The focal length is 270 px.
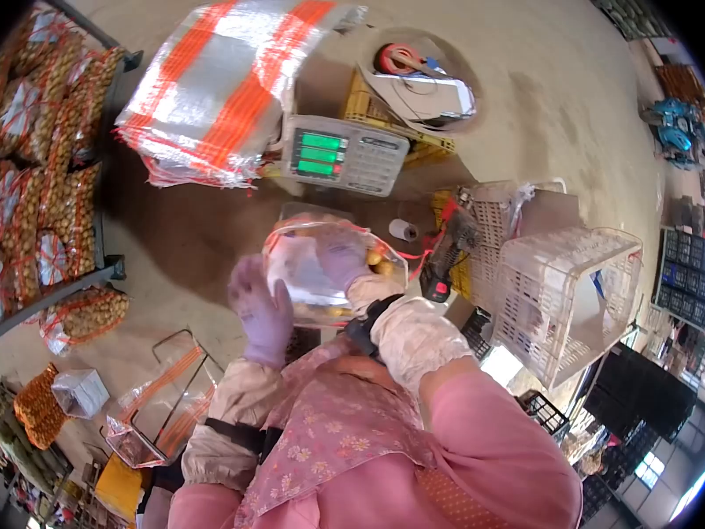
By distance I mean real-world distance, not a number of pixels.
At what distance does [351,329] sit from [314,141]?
372 millimetres

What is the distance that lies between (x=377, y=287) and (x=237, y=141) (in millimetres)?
469

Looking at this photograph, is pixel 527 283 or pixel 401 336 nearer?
pixel 401 336

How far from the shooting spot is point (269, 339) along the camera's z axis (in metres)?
0.39

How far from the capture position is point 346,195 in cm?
118.3

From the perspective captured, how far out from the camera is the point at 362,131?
19.79 inches

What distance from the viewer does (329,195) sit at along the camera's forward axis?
118.4cm

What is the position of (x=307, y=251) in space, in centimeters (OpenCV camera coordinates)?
(-9.3, -2.8, 55.3)

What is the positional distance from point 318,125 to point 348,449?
0.54 metres

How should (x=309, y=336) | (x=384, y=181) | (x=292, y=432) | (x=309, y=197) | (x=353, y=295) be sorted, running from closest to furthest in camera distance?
(x=292, y=432) < (x=353, y=295) < (x=384, y=181) < (x=309, y=336) < (x=309, y=197)

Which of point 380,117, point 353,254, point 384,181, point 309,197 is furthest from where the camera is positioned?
point 309,197

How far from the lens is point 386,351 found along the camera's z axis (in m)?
0.38

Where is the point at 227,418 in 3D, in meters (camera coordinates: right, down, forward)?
(-0.173, 0.211, 0.301)

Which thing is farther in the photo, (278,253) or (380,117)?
(380,117)

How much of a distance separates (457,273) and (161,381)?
58.85 inches

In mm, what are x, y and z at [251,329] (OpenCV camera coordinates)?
(-159, 101, 395)

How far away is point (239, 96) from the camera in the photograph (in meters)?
0.55

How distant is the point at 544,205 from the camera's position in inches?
34.06

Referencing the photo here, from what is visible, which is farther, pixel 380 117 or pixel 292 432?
pixel 380 117

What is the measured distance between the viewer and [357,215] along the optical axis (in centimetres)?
120.4

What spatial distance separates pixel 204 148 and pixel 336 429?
0.61 m

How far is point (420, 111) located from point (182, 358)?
1.37m

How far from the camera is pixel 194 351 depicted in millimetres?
1125
